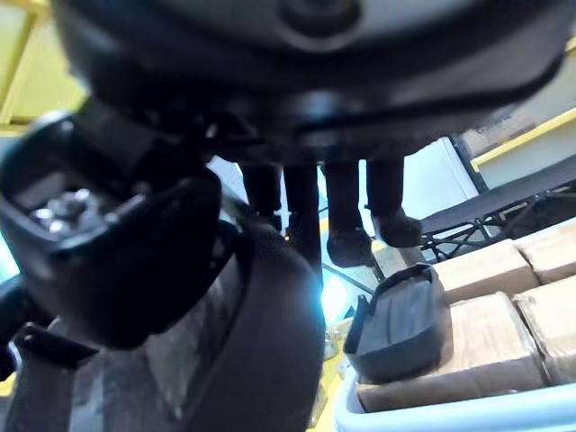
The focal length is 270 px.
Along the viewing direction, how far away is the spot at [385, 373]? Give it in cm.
31.9
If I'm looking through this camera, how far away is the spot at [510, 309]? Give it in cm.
34.4
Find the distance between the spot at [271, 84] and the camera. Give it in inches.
1.9
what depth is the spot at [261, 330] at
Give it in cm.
6.4
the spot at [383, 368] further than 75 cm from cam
no
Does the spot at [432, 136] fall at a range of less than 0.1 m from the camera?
yes
